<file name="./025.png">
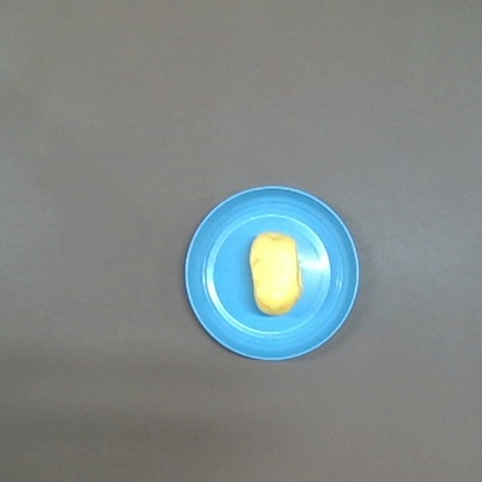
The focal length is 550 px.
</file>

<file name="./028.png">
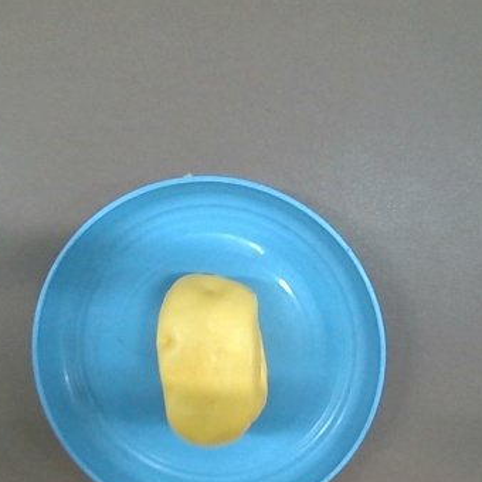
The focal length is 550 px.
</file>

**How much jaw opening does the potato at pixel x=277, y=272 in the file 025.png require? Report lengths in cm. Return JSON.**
{"value_cm": 5.4}

